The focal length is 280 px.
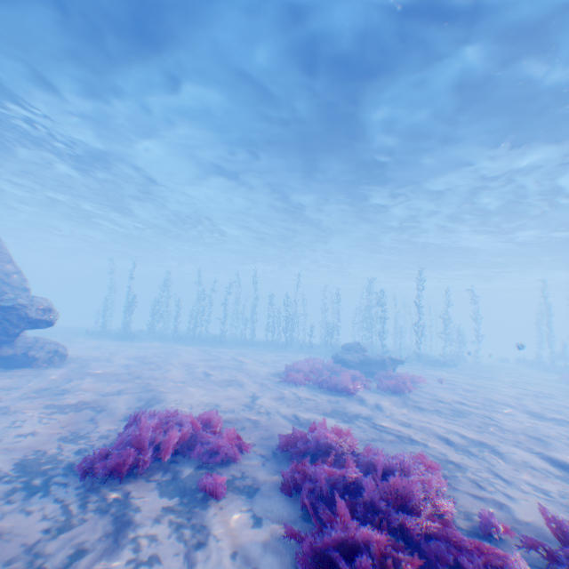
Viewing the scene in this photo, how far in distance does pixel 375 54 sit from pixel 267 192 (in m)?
13.0

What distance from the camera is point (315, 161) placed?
17.8 m

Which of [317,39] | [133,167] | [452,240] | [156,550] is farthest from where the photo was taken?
[452,240]

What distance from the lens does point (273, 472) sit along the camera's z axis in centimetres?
507

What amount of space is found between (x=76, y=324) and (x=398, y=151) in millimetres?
47651

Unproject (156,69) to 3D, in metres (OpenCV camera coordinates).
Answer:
(-5.35, -9.00, 11.93)

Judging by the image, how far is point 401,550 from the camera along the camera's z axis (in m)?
3.14

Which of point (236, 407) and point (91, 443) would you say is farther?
point (236, 407)

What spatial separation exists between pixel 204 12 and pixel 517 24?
33.5 ft

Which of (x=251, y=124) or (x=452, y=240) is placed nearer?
(x=251, y=124)

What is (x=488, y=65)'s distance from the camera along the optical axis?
1062 centimetres

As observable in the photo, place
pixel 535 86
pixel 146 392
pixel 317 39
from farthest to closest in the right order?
pixel 535 86 → pixel 317 39 → pixel 146 392

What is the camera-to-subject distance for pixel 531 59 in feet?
33.7

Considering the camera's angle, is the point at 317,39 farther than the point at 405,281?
No

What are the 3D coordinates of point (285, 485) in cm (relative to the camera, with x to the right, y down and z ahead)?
(2, 319, 451)

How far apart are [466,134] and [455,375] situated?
14514 mm

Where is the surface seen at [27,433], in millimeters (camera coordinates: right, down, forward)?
(-5301, 3067, 5859)

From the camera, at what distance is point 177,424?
570cm

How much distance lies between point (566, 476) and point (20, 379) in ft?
50.8

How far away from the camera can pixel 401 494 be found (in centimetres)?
387

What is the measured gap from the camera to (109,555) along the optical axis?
3119 millimetres

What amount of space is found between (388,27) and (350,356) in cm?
1492

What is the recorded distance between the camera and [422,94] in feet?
39.9
